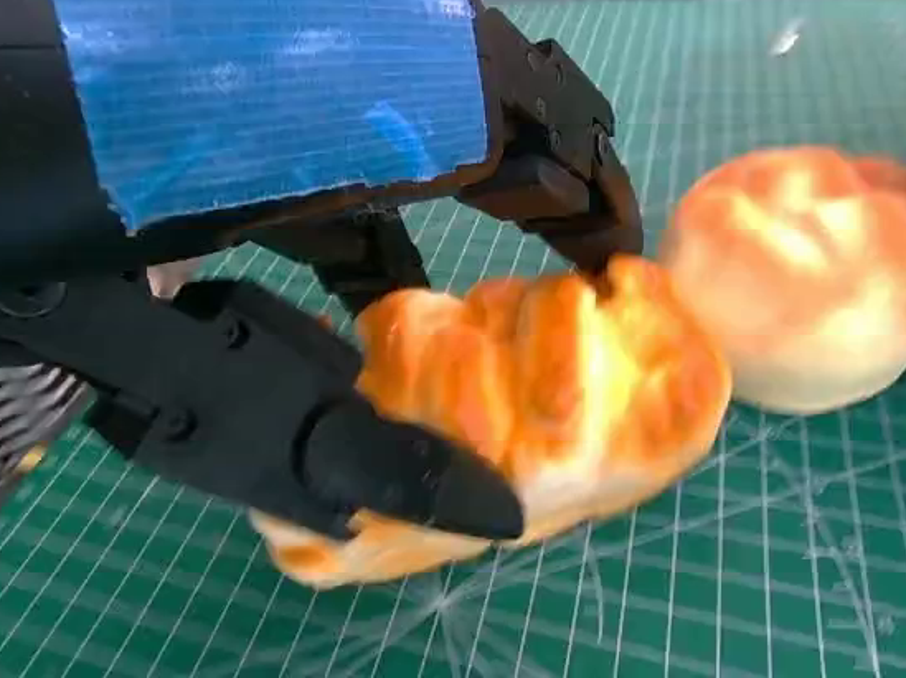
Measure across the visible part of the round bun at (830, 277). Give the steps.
Physical size ≈ 6.4 cm
Edges: (759, 150), (890, 383)
Size in pixels = √((890 − 759)² + (383 − 150)²) = 267 px
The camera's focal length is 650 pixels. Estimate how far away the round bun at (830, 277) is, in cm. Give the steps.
Distance from the camera = focal length × physical size ÷ size in pixels = 650 × 6.4 ÷ 267 = 15.6 cm
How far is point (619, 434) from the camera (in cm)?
12.7
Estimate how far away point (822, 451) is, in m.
0.155
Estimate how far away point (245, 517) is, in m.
0.162
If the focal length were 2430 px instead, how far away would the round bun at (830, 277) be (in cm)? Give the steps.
Distance from the camera = focal length × physical size ÷ size in pixels = 2430 × 6.4 ÷ 267 = 58.2 cm
